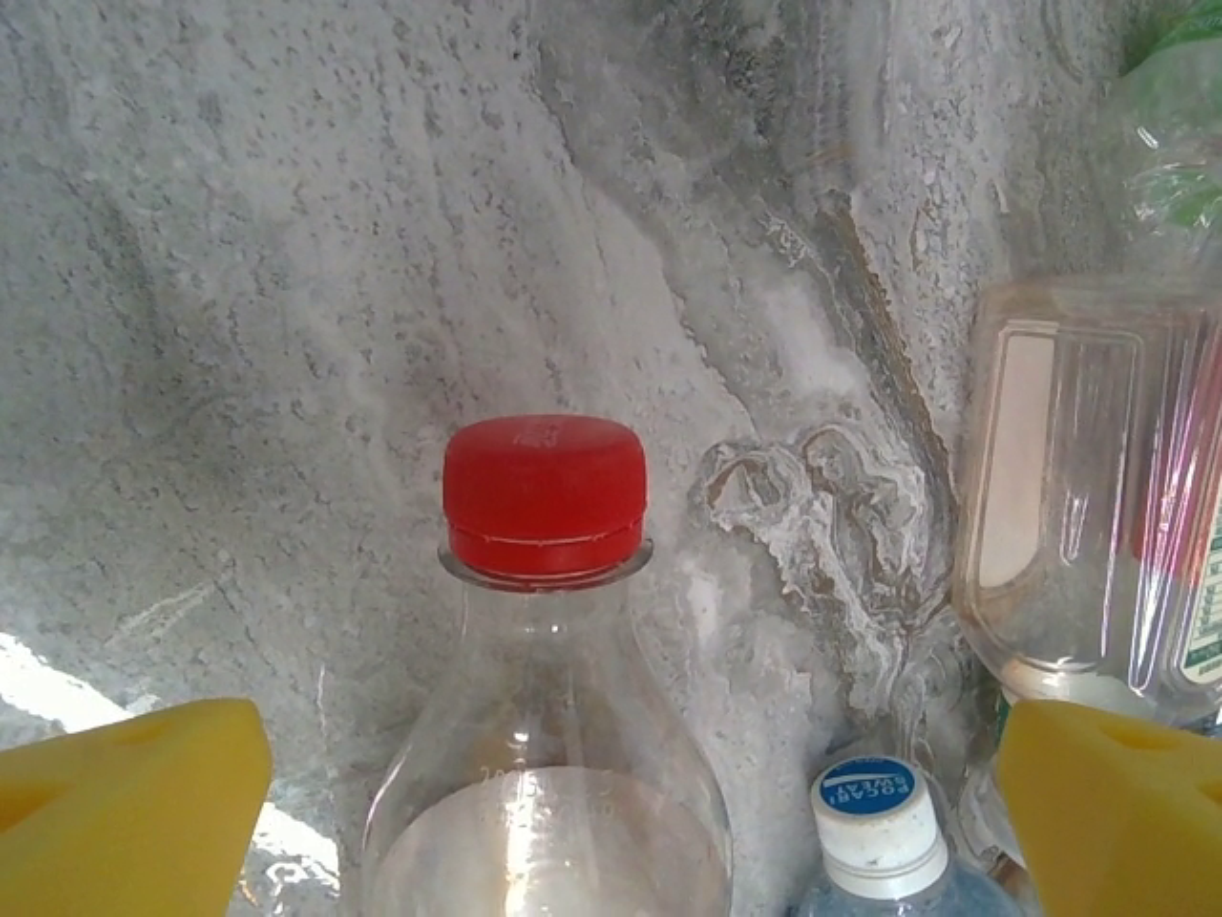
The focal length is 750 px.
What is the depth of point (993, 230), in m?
0.189
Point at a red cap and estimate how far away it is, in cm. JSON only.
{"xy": [541, 488], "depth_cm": 10.0}
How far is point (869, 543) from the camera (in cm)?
19.4
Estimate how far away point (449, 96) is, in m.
0.124
